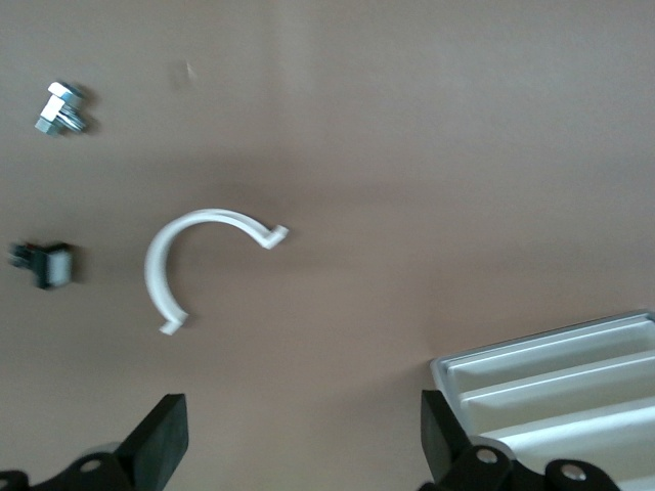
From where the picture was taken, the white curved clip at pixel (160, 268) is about 47.4 cm away.
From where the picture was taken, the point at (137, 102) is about 41.9 cm away.
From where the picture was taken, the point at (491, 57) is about 40.1 cm away.
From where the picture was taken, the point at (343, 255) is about 47.3 cm away.
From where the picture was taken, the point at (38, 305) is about 50.0 cm away.
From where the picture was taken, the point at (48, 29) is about 39.7 cm away.
